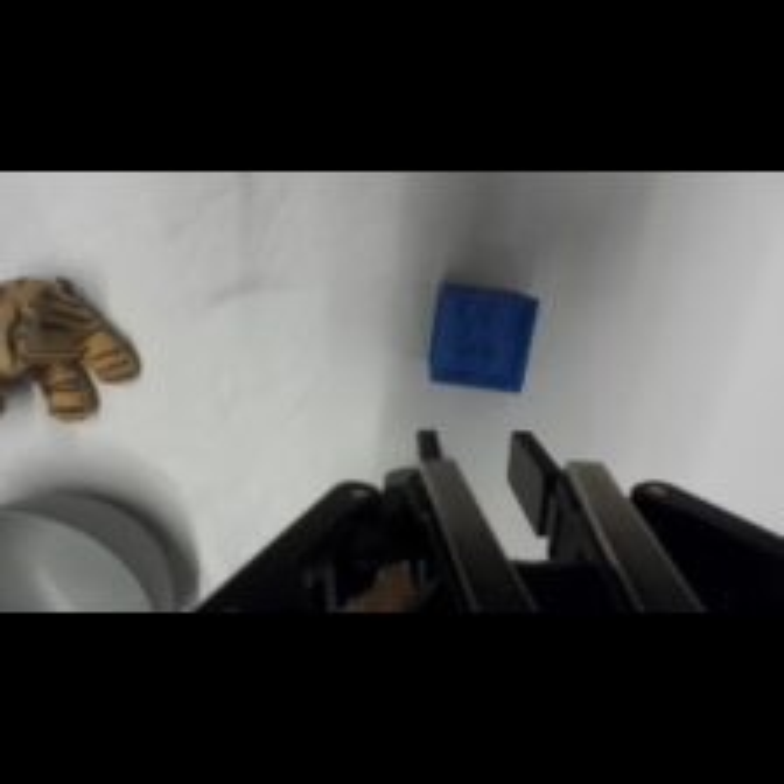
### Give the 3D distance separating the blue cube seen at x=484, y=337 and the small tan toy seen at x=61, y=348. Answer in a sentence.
It's about 267 mm.

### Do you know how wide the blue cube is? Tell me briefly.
About 56 mm.

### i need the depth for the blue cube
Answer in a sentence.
The depth is 246 mm.

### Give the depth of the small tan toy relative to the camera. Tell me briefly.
Close to 271 mm.

